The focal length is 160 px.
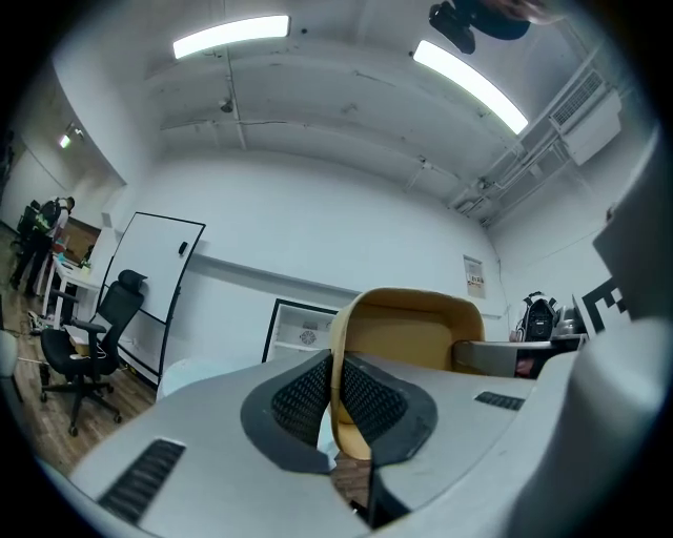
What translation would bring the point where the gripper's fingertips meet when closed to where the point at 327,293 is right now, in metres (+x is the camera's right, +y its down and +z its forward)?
(-0.096, 0.175, 1.337)

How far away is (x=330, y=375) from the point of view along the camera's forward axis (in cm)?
9.9

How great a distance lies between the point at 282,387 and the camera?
0.193ft

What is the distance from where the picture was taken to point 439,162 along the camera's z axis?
156.1cm

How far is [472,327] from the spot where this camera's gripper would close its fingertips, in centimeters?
14.6

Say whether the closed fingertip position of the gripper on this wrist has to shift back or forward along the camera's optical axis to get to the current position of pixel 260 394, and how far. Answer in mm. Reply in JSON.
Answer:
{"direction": "back", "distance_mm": 59}

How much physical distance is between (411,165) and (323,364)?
7.639 ft

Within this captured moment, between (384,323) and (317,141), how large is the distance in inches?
87.06

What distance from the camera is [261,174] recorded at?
1649mm

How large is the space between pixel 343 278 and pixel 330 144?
163.4 centimetres

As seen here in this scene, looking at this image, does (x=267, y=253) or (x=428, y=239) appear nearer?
(x=267, y=253)

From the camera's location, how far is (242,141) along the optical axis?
62.79 inches

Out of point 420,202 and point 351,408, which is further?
point 420,202

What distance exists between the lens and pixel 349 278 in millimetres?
1429

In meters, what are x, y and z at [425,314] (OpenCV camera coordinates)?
(0.093, 0.049, 0.152)

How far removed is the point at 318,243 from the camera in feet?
4.867

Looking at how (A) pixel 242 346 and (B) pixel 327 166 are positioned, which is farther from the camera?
(B) pixel 327 166

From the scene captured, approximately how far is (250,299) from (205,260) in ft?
2.134

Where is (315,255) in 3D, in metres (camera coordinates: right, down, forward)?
(-0.193, -0.120, 1.440)

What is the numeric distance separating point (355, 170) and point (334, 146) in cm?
43.0

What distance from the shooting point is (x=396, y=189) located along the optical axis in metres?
1.963

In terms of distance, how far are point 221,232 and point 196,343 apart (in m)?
1.063

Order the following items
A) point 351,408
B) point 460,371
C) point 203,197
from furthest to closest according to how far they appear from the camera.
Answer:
point 203,197 > point 460,371 > point 351,408

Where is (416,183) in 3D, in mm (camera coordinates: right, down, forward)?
(1118, -1204, 1934)

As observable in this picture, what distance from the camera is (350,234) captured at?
62.18 inches

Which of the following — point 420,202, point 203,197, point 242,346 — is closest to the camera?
point 242,346

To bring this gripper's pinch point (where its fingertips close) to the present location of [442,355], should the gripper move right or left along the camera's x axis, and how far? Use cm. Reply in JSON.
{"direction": "right", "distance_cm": 11.0}
